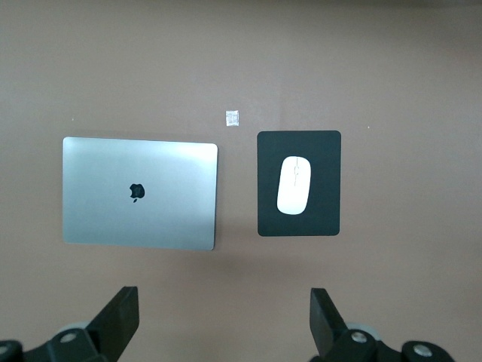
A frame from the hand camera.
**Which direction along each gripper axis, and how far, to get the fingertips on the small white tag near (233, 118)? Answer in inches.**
left 0.4, then up 6.1, then forward 16.4

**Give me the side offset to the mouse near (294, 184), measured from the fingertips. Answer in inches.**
right 4.4

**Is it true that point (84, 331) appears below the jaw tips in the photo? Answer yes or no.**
yes

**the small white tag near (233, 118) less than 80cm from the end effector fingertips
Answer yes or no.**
yes

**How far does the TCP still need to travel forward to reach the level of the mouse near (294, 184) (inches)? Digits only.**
16.3

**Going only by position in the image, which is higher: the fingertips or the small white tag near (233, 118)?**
the small white tag near (233, 118)

